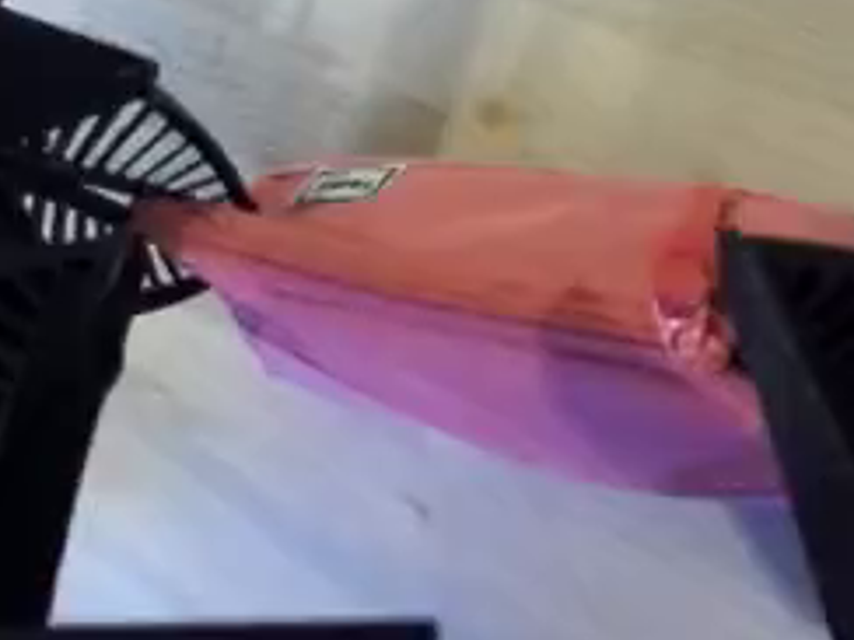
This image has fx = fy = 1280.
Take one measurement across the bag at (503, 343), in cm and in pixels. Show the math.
Real size: about 7.7 cm
Opposite edges: (493, 451), (520, 169)
Size in pixels = sqrt((520 - 493)^2 + (451 - 169)^2) = 283 px
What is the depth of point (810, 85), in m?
0.367
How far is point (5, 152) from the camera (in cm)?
35.6
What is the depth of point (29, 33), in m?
0.355
